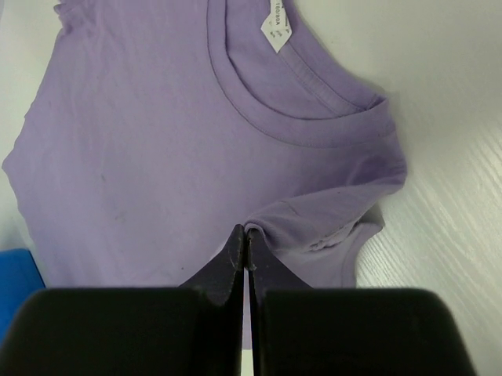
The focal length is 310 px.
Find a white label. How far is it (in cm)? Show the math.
Location: (276, 27)
Endpoints: (262, 30), (288, 22)
Size in pixels = √((288 - 262)² + (30 - 22)²) = 27 px
True size ≈ 2.2 cm
Distance = focal length · true size / size in pixels = 310 · 2.2 / 27 = 25.3 cm
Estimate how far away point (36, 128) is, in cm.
51.6
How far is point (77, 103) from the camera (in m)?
0.43
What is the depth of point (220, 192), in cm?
30.7
